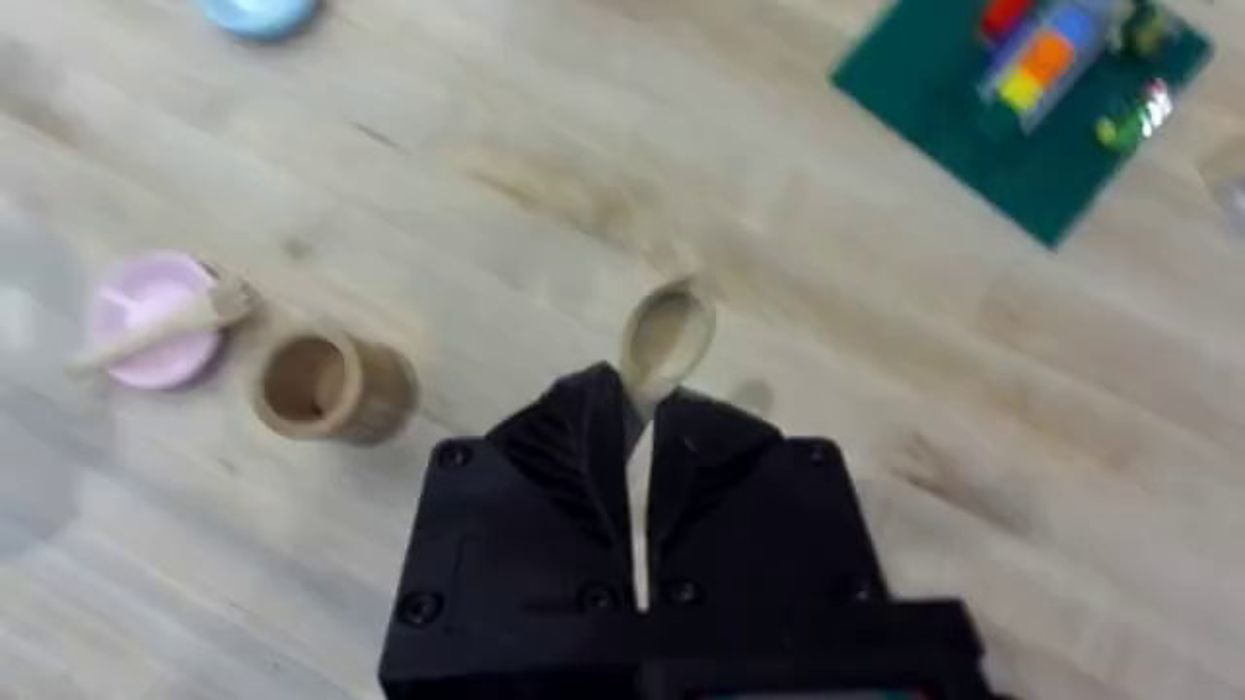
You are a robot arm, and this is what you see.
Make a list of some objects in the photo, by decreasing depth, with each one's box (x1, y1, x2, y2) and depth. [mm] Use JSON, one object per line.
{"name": "pink plate", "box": [88, 251, 222, 389], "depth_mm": 422}
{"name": "wooden fork", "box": [70, 278, 259, 373], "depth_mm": 410}
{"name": "brown wooden cup", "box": [253, 329, 416, 443], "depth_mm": 392}

